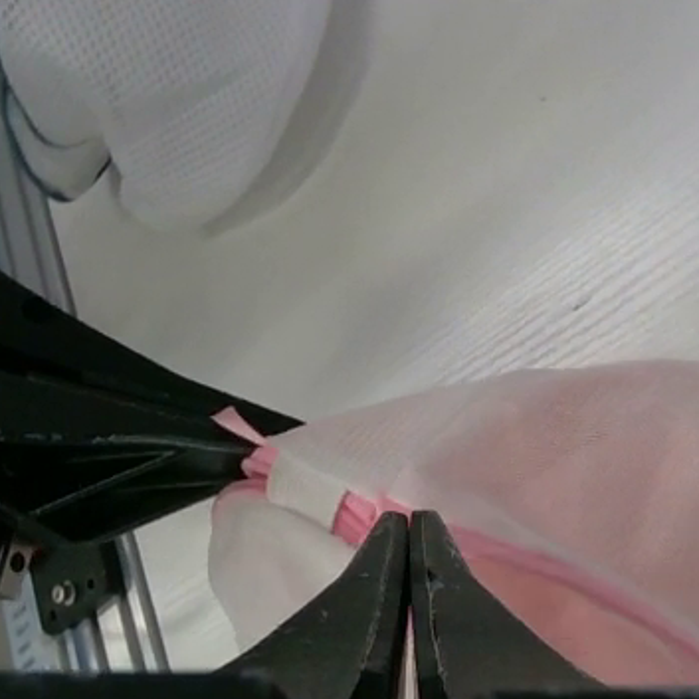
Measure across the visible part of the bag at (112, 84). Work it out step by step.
True span ≈ 13.2 cm
Opposite edges: (2, 84), (303, 84)
Span in pixels = 303 - 2 = 301 px
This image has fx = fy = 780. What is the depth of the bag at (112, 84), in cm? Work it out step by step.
Distance from the camera = focal length * true span / span in pixels = 780 * 13.2 / 301 = 34.2 cm
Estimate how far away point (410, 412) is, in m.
0.205
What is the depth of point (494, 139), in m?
0.309
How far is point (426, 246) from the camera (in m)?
0.324
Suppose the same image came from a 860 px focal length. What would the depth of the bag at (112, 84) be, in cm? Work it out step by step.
Distance from the camera = focal length * true span / span in pixels = 860 * 13.2 / 301 = 37.7 cm
